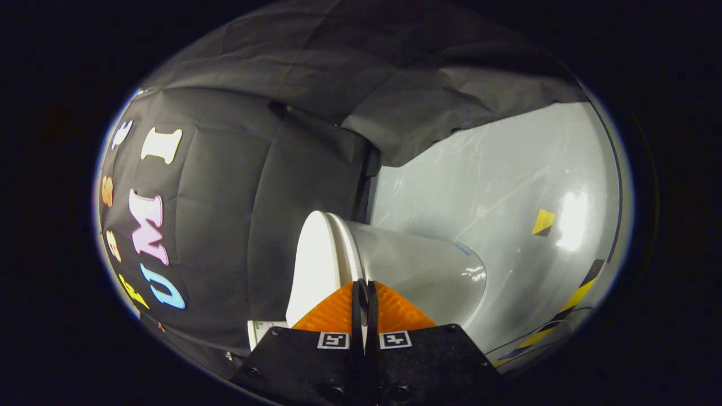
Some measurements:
(1) Need the closer of the surface at (x=281, y=175) and the surface at (x=318, y=319) to the camera.
1: the surface at (x=281, y=175)
2: the surface at (x=318, y=319)
Solution: 2
(2) The surface at (x=268, y=303) is how far from the camera?
1: 0.137 m
2: 0.229 m
3: 0.381 m
4: 0.636 m
Solution: 4
(3) Estimate depth: the surface at (x=342, y=196).
1: 0.444 m
2: 1.192 m
3: 0.727 m
Solution: 3
(4) Which is the more faraway one, the surface at (x=499, y=116) or the surface at (x=232, y=117)?
1: the surface at (x=499, y=116)
2: the surface at (x=232, y=117)
Solution: 2
